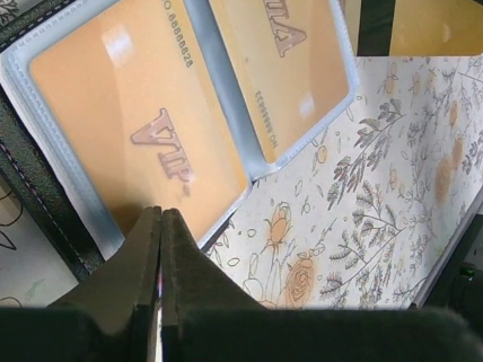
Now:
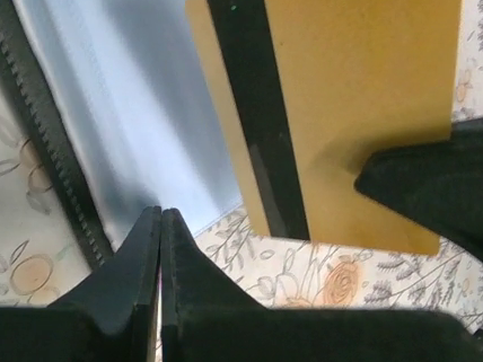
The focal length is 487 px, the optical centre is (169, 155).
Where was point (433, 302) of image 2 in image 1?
[376, 285]
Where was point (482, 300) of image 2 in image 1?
[413, 276]
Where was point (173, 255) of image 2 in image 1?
on the gripper
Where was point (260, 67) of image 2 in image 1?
moved
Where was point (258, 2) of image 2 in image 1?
moved
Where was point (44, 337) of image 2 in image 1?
on the gripper
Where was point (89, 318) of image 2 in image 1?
on the gripper
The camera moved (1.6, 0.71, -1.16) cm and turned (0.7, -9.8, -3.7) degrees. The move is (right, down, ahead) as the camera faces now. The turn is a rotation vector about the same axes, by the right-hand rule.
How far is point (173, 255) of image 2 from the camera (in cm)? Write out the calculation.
Same point in image 1: it moves with the camera, so can't triangulate
Depth ≈ 10.2 cm
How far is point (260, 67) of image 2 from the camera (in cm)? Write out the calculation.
Same point in image 1: it moved, so can't triangulate
Depth ≈ 11.1 cm
